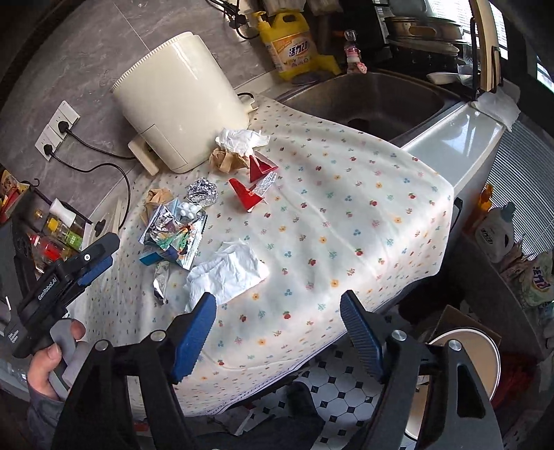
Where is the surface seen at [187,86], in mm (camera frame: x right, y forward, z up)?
(-150, 266, 252)

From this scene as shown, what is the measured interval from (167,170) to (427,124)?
0.538 m

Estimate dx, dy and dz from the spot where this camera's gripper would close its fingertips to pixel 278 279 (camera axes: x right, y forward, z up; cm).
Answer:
(0.1, 8.1, -0.5)

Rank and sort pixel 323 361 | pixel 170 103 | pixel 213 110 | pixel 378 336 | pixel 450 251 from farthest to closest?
pixel 323 361, pixel 450 251, pixel 213 110, pixel 170 103, pixel 378 336

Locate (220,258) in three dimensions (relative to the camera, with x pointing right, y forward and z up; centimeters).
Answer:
(-6.4, 23.4, -2.4)

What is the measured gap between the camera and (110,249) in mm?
152

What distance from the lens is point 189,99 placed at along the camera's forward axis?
284 mm

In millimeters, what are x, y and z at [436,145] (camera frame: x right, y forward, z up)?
(223, 216, 128)

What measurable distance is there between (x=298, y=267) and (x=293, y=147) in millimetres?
187

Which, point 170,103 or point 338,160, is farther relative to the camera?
point 170,103

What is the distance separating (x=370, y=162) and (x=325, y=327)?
0.199 meters

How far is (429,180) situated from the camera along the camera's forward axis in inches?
7.45

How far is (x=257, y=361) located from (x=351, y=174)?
0.774ft

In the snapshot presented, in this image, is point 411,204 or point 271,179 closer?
point 411,204

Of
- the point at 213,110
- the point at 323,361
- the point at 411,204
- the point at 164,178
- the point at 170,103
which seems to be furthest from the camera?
the point at 323,361

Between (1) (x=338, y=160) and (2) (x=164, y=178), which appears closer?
(1) (x=338, y=160)

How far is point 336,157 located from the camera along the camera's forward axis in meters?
0.254

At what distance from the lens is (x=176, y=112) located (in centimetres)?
29.1

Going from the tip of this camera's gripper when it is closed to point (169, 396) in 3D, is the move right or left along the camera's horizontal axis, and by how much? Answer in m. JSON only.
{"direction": "left", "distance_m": 0.033}

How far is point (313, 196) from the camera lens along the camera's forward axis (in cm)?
24.5

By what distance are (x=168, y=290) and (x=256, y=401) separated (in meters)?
1.049

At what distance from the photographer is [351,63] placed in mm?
325

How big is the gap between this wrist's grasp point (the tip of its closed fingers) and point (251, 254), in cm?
9.6

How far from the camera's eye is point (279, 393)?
2.958 ft

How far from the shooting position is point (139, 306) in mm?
265

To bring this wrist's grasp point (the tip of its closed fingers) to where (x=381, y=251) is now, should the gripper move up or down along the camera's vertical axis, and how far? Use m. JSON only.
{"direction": "up", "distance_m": 0.023}

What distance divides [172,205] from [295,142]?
0.223 metres
